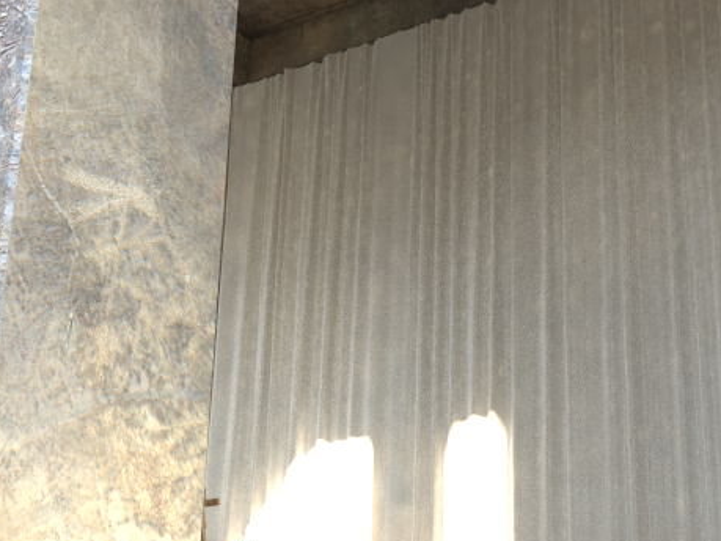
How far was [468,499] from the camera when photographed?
11977 mm

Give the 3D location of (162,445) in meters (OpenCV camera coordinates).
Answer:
(-0.43, 0.38, 3.03)

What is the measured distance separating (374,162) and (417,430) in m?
2.95

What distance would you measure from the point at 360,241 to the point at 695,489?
447 centimetres

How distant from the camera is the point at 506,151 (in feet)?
42.9

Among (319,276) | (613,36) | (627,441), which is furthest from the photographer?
(319,276)

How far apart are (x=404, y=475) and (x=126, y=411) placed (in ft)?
31.8

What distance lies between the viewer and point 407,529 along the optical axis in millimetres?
12315

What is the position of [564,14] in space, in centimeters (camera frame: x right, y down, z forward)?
(194, -242, 1313)

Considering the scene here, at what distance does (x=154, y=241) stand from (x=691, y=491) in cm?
841

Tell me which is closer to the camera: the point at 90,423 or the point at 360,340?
the point at 90,423

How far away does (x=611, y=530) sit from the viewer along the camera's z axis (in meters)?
11.1

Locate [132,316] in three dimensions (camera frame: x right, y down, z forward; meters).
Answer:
(-0.49, 0.10, 3.04)

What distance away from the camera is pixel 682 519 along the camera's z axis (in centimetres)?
1070

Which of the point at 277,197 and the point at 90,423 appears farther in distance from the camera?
the point at 277,197

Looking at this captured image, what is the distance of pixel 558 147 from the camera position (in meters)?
12.7

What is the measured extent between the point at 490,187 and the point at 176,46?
980 centimetres

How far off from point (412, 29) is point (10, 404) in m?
11.9

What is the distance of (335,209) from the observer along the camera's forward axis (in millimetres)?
14047

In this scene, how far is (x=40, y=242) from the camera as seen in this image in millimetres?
2876

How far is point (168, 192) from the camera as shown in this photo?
3.22 metres

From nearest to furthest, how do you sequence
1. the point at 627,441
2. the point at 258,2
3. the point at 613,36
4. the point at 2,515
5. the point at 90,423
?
the point at 2,515
the point at 90,423
the point at 627,441
the point at 613,36
the point at 258,2

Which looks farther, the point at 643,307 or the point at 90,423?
the point at 643,307
